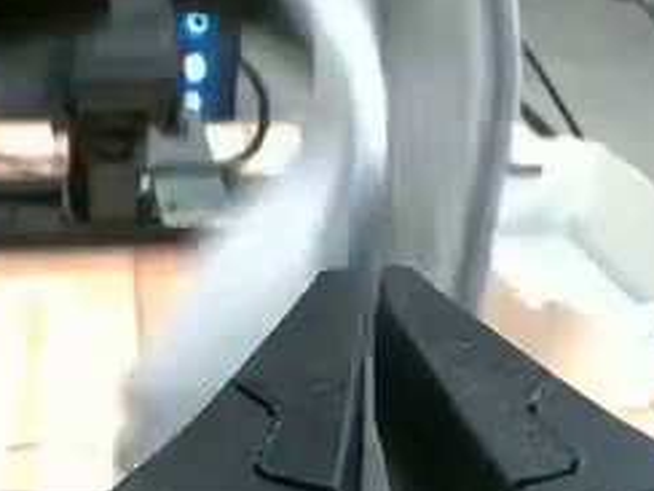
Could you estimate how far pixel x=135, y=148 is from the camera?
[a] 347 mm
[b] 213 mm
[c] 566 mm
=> c
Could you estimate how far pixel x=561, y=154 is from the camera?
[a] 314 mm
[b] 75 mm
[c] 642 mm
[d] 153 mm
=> c
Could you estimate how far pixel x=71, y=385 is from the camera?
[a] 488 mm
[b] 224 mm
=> a
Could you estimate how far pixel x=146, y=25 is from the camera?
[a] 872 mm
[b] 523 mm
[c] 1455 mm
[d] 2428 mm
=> b
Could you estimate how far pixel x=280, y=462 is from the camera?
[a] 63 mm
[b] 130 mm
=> a
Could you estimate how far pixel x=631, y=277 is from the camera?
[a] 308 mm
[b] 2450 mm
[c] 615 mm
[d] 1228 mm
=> c
